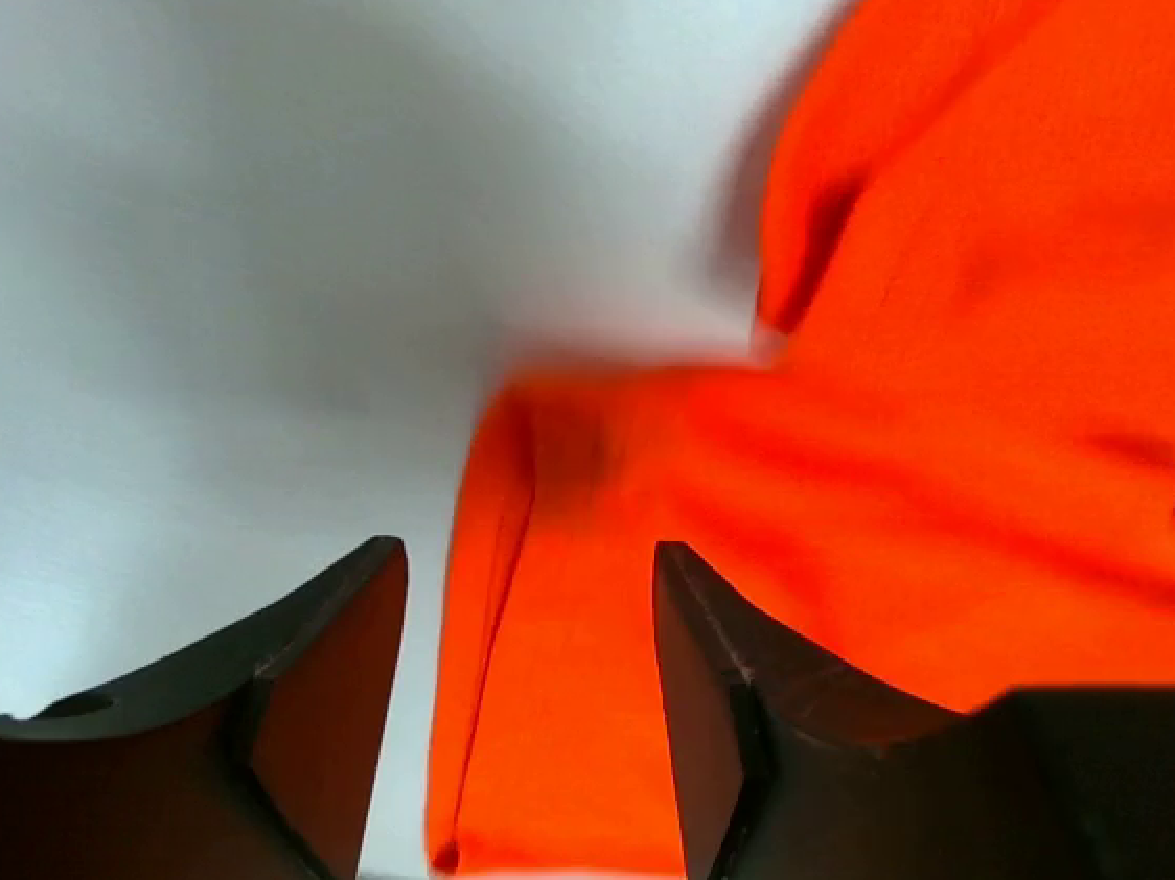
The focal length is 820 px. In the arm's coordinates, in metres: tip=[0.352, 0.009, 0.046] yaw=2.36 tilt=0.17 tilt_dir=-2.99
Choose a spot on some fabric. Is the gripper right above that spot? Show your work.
Fabric: at (973, 483)
Going straight down, the gripper lands at: (513, 419)
Gap right in the picture ≈ 0.109 m
Gap up in the picture ≈ -0.023 m
Picture right, in the arm's axes = (cos(yaw), sin(yaw)) = (cos(2.36), sin(2.36)) = (-0.710, 0.704)
Picture up, in the arm's axes = (-sin(yaw), cos(yaw)) = (-0.704, -0.710)
Move = gap right × picture right + gap up × picture up = 0.109 × (-0.710, 0.704) + (-0.023) × (-0.704, -0.710) = (-0.061, 0.093) m
Target = tip + move = (0.352, 0.009) + (-0.061, 0.093) = (0.291, 0.102) m
Length of the move = √((-0.061)² + 0.093²) = 0.111 m
Lined up (within 0.02 m)? 0.111 ≥ 0.02, so no
